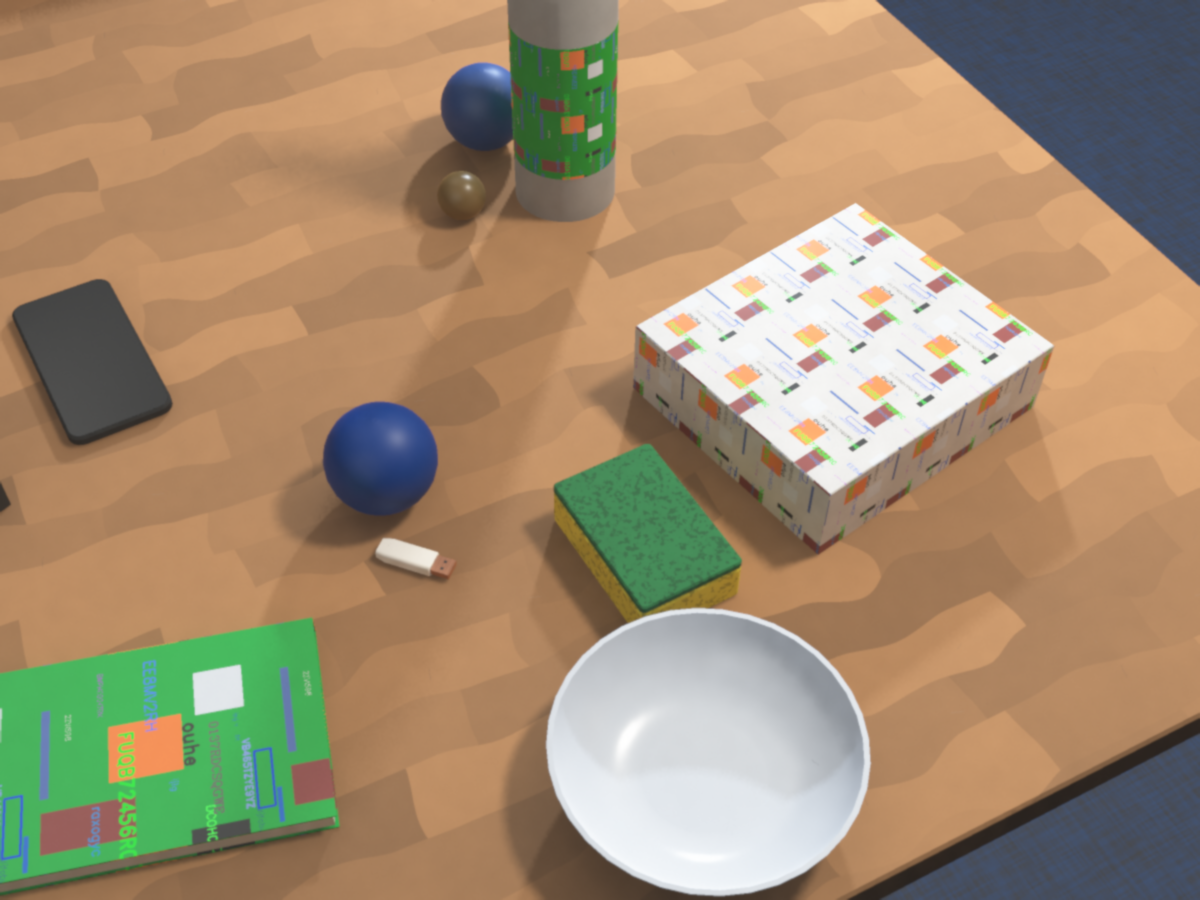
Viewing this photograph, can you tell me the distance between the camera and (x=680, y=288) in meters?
1.055

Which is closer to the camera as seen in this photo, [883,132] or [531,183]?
[531,183]

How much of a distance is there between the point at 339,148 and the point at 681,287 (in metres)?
0.307

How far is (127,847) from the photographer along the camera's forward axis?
0.757 m

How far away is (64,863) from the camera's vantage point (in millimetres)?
751

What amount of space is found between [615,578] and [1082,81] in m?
2.141

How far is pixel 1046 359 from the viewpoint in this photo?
943mm

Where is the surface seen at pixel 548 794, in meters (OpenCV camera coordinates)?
(-0.028, 0.186, 0.794)

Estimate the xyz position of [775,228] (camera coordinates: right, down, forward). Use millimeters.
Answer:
(131, -165, 1099)

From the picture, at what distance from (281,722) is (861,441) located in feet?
1.224

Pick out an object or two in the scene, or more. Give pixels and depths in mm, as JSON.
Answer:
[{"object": "plug", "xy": [415, 558], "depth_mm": 886}, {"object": "bowl", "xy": [708, 751], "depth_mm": 807}]

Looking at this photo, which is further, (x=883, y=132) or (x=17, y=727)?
(x=883, y=132)

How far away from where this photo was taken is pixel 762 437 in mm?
886

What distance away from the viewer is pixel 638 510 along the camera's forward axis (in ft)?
2.884

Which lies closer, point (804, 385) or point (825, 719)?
point (825, 719)

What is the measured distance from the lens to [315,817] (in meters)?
0.769

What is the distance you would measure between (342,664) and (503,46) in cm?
62.0

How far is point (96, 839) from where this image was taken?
0.760 metres
